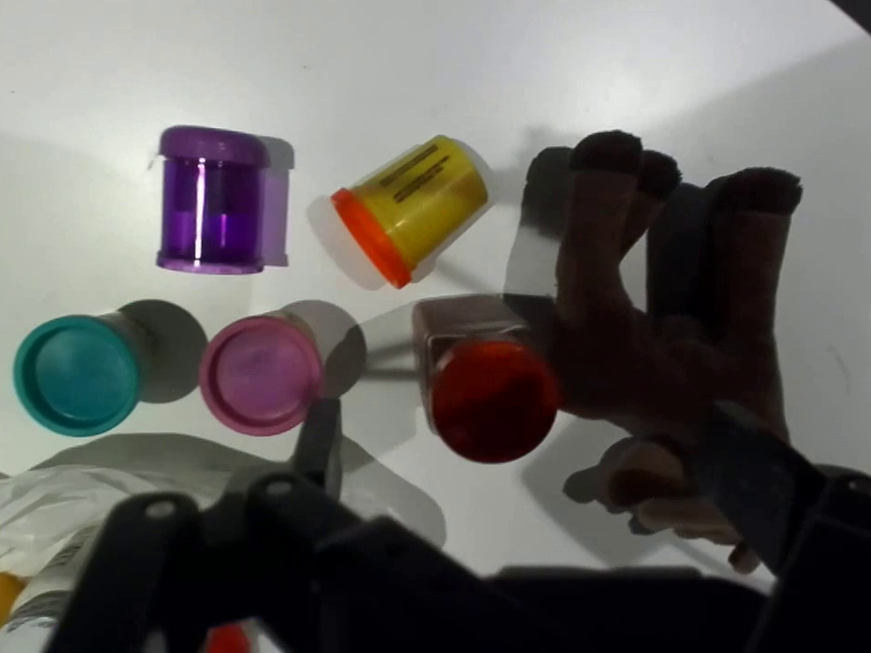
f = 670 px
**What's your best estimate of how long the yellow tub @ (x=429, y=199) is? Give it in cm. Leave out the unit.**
5.9

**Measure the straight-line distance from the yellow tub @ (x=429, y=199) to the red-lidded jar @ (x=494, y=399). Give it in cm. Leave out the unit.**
9.5

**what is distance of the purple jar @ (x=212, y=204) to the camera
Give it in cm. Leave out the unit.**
27.4

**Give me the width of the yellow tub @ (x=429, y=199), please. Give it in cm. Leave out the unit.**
3.9

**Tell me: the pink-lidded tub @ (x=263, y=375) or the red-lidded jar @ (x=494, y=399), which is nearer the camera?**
red-lidded jar

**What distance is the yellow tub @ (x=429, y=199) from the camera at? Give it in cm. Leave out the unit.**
27.6

